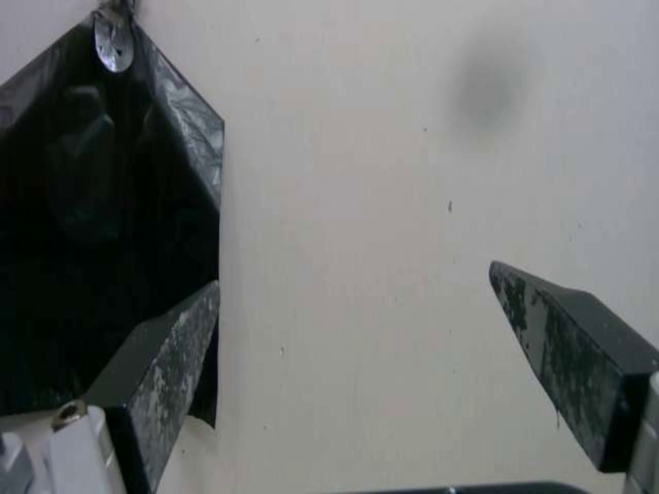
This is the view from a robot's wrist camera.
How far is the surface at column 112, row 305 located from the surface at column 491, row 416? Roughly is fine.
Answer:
51 cm
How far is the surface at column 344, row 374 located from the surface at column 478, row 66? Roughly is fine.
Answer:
36 cm
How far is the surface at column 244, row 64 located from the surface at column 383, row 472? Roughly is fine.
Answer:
45 cm
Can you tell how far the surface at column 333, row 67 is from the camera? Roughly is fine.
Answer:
44 cm
